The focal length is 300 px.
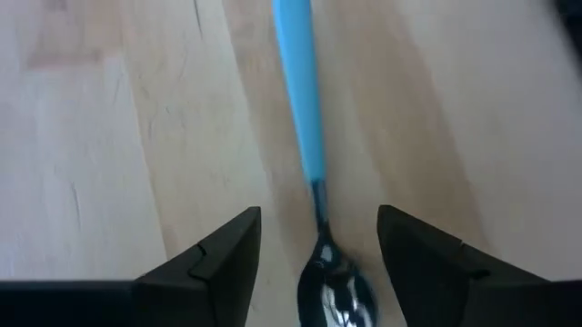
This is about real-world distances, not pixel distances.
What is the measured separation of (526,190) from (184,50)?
0.511 ft

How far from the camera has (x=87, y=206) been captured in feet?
0.38

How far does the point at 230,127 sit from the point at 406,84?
77mm

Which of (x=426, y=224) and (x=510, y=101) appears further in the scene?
(x=510, y=101)

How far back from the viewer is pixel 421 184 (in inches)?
4.71

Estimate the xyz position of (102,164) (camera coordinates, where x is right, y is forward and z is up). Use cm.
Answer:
(-7.8, 11.9, 0.1)

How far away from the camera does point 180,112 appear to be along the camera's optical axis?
0.403 feet

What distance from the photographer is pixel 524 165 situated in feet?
0.40

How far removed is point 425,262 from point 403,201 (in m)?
0.05

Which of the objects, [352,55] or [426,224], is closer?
[426,224]

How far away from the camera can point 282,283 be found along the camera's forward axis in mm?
113

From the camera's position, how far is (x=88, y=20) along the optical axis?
0.13 metres

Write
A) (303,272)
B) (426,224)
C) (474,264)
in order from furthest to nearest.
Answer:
(303,272) > (426,224) > (474,264)

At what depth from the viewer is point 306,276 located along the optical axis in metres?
0.11

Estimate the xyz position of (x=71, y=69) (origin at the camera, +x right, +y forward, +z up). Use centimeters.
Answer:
(-9.6, 12.5, 4.2)

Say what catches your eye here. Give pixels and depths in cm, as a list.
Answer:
- blue spoon [336,291]: 10.7 cm
- light blue handle [296,91]: 11.5 cm

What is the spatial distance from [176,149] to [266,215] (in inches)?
1.81

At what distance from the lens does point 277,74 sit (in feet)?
0.41
